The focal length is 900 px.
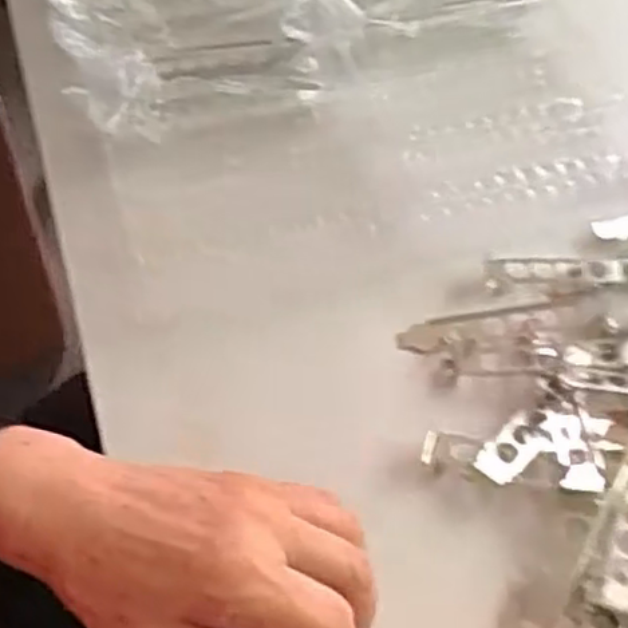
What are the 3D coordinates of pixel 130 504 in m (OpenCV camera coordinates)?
(-0.072, 0.075, 0.352)

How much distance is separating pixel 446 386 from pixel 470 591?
0.380 ft

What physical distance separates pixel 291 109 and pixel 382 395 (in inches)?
7.77

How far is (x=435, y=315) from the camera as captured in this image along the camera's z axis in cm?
50.6

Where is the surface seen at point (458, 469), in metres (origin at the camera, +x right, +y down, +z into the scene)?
(0.072, 0.078, 0.443)

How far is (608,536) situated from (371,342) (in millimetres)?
160

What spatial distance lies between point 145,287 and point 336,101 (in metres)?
0.17

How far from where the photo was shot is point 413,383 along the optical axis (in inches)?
19.19

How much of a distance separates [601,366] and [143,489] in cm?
25.7

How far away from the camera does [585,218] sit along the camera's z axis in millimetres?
555

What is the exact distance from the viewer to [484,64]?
2.024 feet

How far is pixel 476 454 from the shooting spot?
0.44 meters

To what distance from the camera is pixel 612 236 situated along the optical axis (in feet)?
1.78

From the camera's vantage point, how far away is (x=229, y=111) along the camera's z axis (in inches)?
22.22

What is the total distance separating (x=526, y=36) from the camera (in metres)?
0.65

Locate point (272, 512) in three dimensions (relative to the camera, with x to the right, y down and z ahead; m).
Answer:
(-0.017, 0.081, 0.364)

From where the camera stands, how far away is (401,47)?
62.7 centimetres

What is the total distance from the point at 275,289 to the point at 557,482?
7.18 inches
